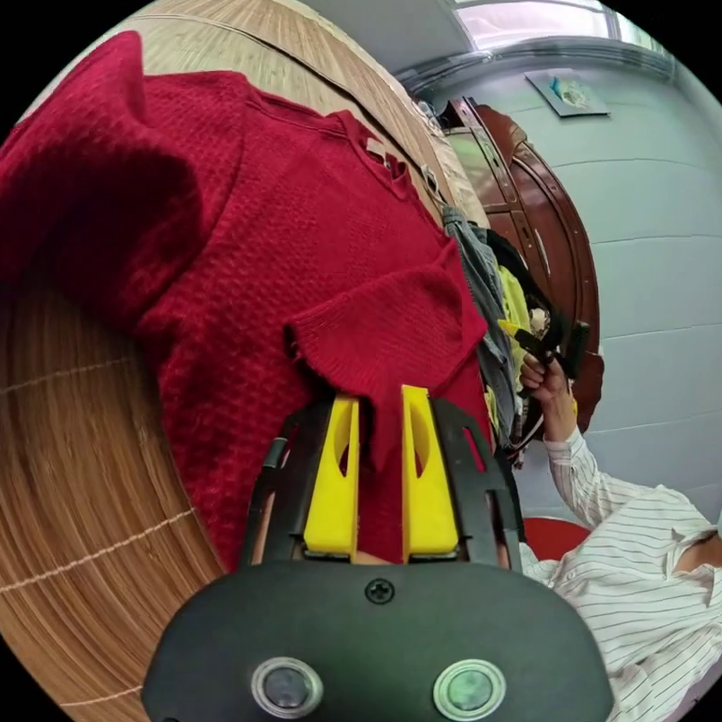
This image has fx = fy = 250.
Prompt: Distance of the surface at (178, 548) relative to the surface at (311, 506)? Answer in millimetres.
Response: 82 millimetres

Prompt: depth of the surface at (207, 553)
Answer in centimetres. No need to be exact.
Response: 9 centimetres

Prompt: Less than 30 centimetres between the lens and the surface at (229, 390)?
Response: yes

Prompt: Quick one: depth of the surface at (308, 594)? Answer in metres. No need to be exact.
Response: 0.04 metres

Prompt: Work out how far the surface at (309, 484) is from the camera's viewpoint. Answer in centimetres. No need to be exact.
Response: 7 centimetres

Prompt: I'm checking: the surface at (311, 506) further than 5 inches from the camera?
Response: no

